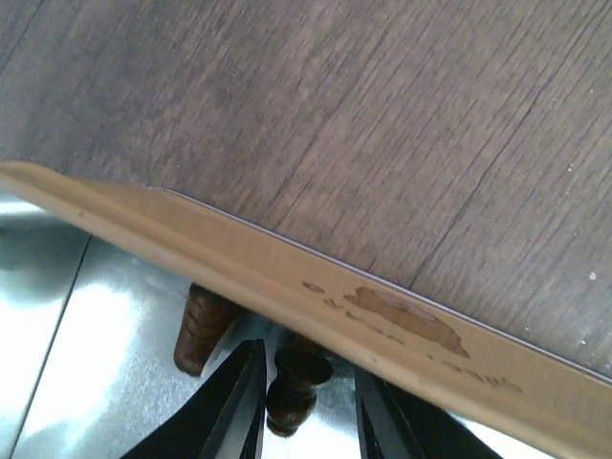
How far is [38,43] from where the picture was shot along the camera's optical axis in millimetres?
120

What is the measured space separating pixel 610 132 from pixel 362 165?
0.061 m

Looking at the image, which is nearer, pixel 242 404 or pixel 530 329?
pixel 242 404

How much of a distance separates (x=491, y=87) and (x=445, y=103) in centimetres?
1.2

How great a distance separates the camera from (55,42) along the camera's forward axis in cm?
11.9

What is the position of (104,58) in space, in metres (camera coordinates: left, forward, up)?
(0.063, 0.116, 0.054)

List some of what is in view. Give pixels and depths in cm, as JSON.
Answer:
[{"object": "yellow metal tin", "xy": [287, 276], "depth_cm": 7.0}]

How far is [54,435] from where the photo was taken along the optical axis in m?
0.121

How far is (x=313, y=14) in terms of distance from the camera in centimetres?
10.4

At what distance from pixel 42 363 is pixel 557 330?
15.4 centimetres

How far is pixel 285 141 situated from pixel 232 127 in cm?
1.6

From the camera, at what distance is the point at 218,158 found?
10.9 cm

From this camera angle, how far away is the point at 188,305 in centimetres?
9.3

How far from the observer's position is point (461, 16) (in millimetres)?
96

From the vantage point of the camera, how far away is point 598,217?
0.091 metres

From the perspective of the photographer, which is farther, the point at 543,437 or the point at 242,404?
the point at 242,404

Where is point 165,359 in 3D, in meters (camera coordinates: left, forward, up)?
(0.042, 0.113, -0.039)

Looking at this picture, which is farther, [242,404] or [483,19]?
[483,19]
